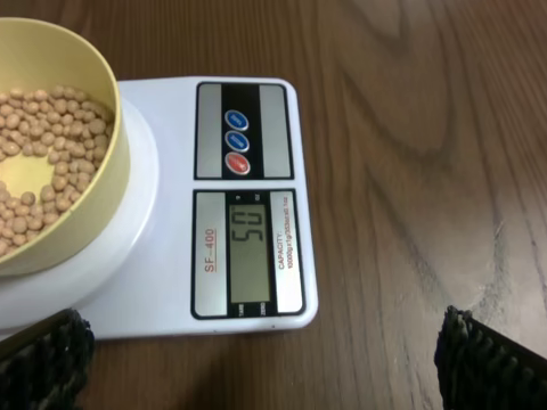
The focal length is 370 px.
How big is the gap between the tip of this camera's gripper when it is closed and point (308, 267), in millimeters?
98

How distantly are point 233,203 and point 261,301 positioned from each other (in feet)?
0.178

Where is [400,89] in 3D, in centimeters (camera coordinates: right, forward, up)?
(8.7, 25.4, 7.9)

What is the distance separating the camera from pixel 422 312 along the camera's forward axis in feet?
0.642

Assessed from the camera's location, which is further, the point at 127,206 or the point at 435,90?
the point at 435,90

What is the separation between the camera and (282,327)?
179 mm

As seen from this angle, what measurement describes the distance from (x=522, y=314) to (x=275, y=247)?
0.135 meters

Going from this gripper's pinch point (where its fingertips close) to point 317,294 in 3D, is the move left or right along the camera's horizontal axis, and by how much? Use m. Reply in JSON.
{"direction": "right", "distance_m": 0.026}

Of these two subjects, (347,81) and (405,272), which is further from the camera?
(347,81)

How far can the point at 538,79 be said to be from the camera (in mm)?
256

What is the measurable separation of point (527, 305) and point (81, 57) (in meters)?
0.258

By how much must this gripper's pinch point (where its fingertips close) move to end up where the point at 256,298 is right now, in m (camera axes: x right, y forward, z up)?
(-0.006, 0.087, -0.012)

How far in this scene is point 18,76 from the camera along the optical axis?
0.188 meters

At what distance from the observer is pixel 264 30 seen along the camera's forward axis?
278 mm

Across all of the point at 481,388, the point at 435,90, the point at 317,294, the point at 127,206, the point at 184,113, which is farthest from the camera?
the point at 435,90

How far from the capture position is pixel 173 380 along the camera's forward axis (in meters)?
0.183

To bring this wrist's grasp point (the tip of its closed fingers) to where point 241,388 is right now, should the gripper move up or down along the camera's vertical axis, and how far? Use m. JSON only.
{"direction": "down", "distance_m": 0.057}

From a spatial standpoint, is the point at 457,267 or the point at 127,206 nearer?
the point at 127,206

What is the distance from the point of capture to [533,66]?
0.856 ft

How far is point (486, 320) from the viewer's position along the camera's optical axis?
19.4 cm

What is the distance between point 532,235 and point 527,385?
175 millimetres

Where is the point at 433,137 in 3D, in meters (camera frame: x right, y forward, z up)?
(0.103, 0.238, 0.043)

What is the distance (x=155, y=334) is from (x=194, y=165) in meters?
0.091

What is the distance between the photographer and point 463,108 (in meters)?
0.247

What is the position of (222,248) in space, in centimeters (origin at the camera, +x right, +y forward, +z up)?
(-2.6, 19.0, -2.3)

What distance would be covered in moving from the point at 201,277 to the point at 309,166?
9.6cm

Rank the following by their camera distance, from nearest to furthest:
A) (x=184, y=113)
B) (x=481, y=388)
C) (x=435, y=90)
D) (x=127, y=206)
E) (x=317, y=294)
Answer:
(x=481, y=388), (x=127, y=206), (x=317, y=294), (x=184, y=113), (x=435, y=90)
